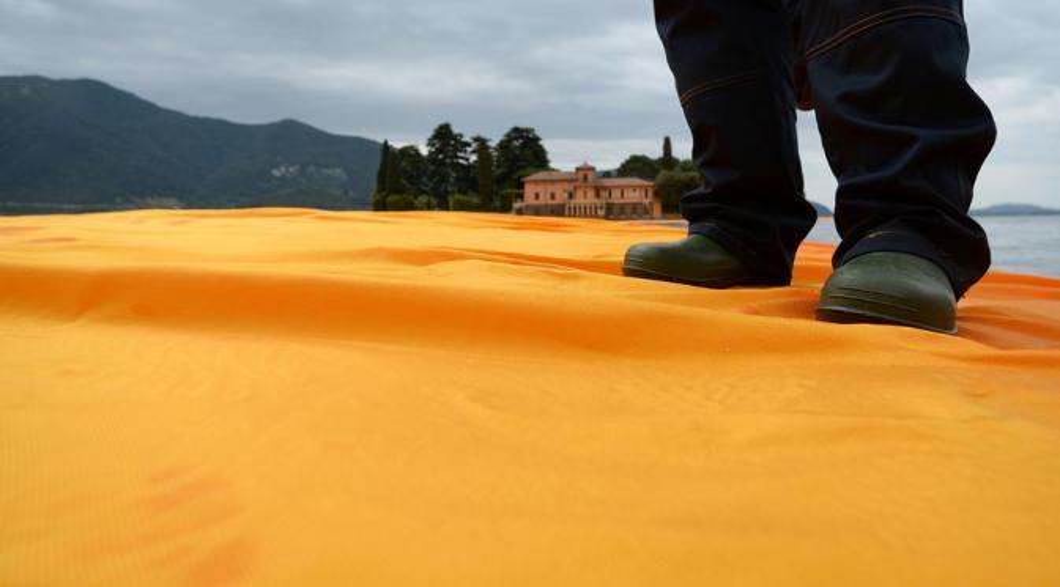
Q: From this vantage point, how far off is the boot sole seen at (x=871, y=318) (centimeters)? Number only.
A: 81.0
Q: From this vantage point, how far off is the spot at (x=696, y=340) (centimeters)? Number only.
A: 79.2
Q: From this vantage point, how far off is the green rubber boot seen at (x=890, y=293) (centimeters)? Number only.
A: 80.9
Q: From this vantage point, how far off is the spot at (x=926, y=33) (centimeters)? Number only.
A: 81.7
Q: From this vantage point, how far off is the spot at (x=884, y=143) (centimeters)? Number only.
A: 82.3
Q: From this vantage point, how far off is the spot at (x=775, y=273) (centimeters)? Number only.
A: 86.8
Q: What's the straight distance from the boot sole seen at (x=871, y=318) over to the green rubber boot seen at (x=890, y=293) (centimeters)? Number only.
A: 2.9
